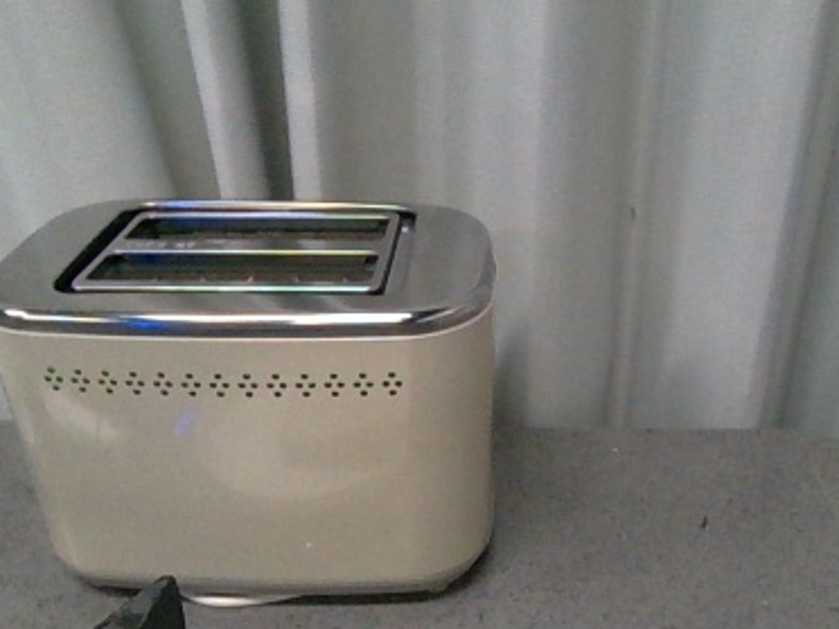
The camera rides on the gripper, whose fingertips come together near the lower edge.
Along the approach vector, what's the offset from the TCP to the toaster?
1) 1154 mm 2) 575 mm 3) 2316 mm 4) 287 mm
4

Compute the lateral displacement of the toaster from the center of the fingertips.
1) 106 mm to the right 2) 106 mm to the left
2

